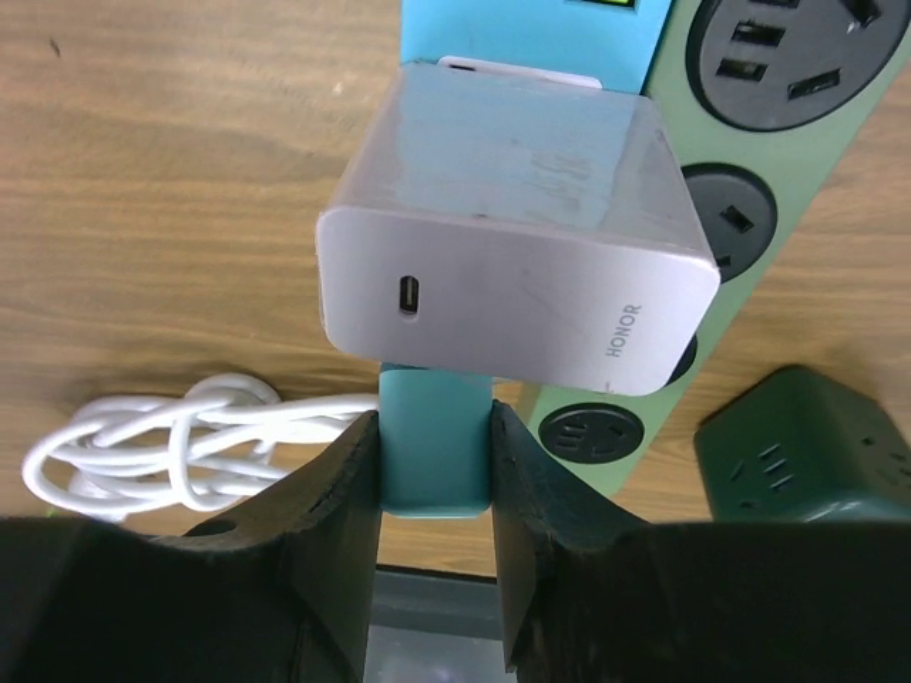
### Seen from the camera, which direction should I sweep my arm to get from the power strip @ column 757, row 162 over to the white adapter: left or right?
left

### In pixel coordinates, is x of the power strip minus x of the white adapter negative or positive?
positive

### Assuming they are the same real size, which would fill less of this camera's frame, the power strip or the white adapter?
the power strip

